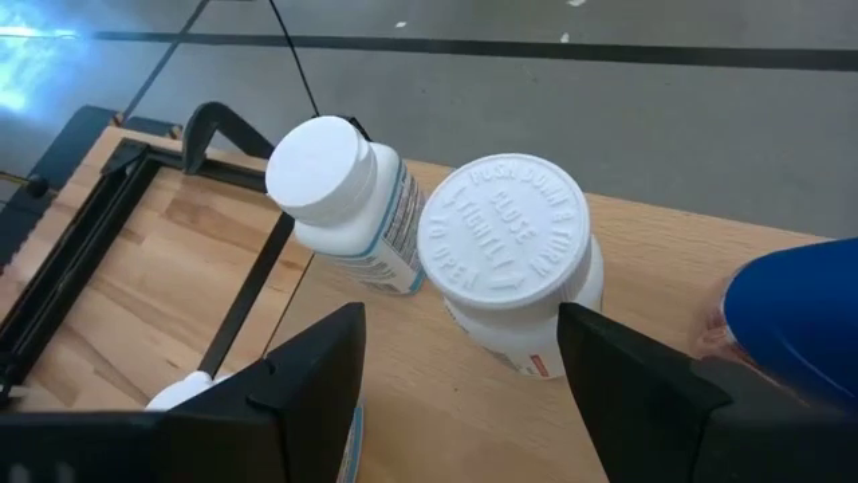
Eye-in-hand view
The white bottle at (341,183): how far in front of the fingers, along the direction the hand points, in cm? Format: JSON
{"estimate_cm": 5.2}

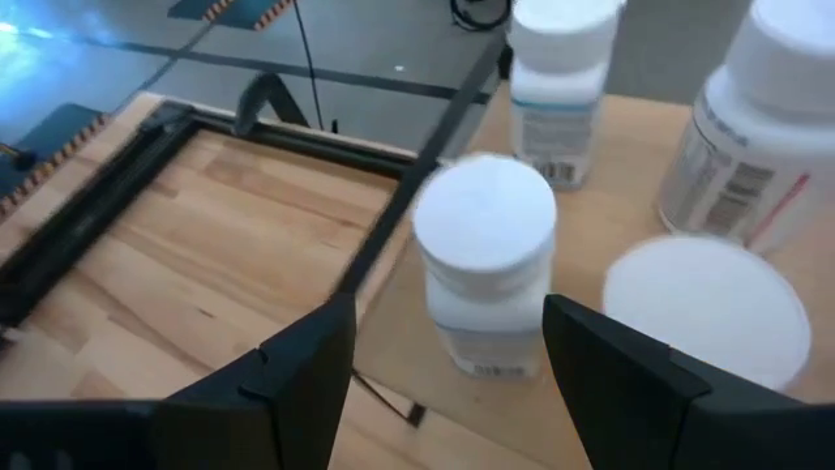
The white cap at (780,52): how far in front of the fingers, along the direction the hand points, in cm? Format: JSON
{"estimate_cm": 3.0}

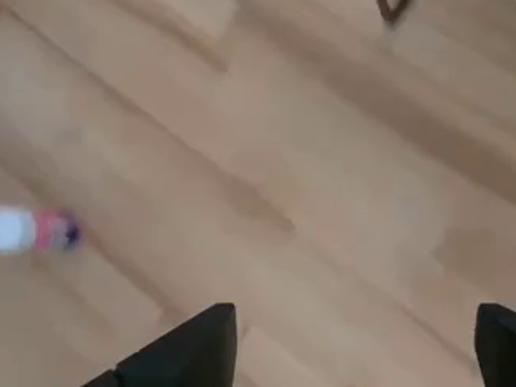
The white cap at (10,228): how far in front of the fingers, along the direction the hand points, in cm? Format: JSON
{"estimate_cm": 31.6}

